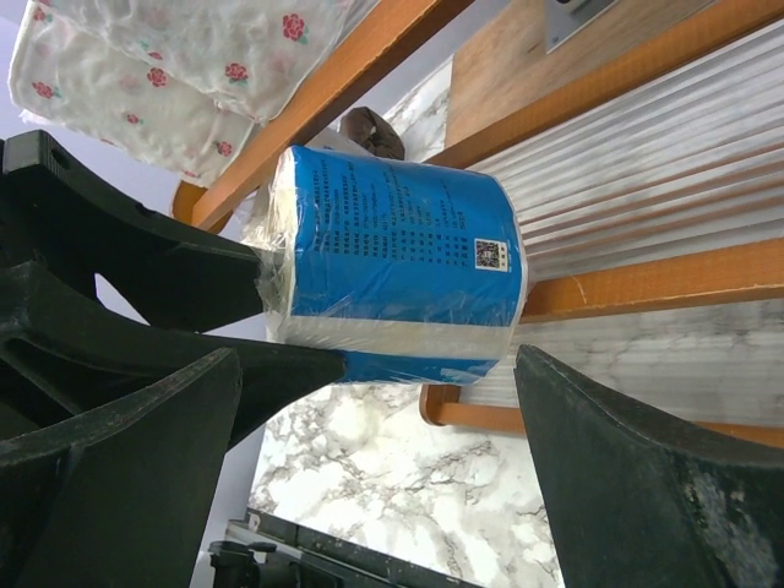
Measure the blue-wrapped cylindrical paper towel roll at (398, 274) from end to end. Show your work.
Actual span ≈ 10.9 cm
Edges: (262, 255), (523, 292)
Span in the image = √((523 − 262)² + (292 − 255)²) = 264 px
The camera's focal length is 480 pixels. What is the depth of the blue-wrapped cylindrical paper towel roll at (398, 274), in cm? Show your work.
Depth = focal length × actual span / span in the image = 480 × 10.9 / 264 = 19.8 cm
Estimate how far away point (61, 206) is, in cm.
15.1
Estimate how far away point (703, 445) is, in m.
0.072
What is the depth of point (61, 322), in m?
0.117
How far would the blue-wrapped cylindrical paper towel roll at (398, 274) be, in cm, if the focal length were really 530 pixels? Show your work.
Depth = focal length × actual span / span in the image = 530 × 10.9 / 264 = 21.9 cm
